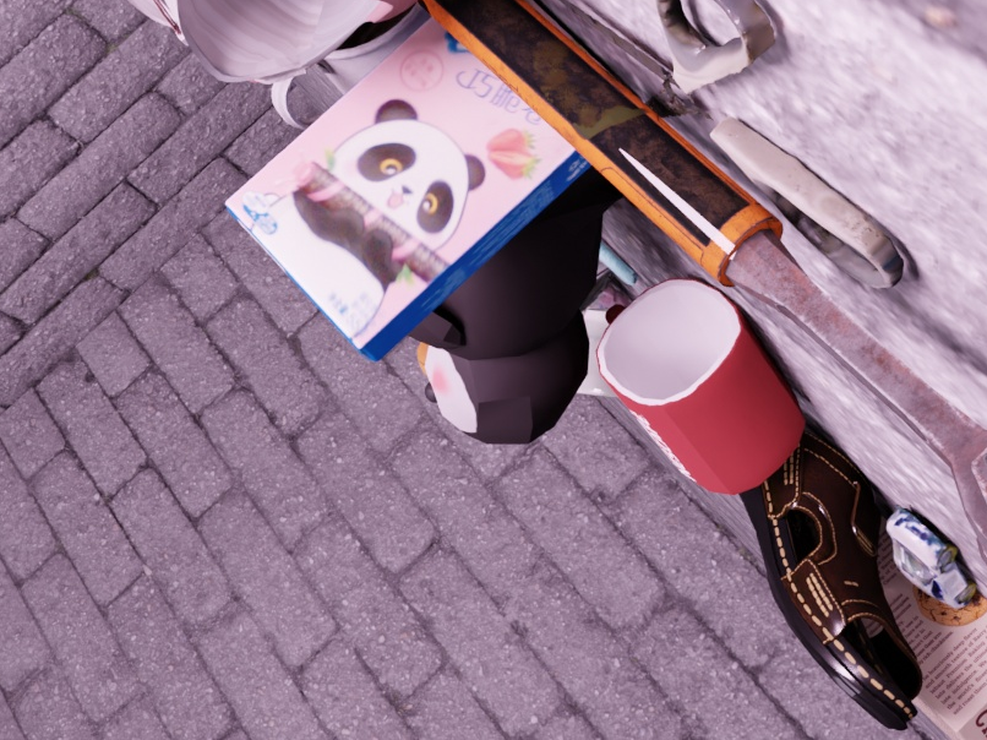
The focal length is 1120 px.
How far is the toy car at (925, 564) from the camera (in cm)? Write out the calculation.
Edges: (885, 521), (975, 596)
Actual size ~ 6.7 cm
Apparent size = sqrt((975 - 885)**2 + (596 - 521)**2) = 117 px
Depth = focal length * actual size / apparent size = 1120 * 6.7 / 117 = 64.1 cm
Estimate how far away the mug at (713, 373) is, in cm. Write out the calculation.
Edges: (634, 299), (778, 470)
Actual size ~ 13.0 cm
Apparent size = sqrt((778 - 634)**2 + (470 - 299)**2) = 224 px
Depth = focal length * actual size / apparent size = 1120 * 13.0 / 224 = 65.0 cm
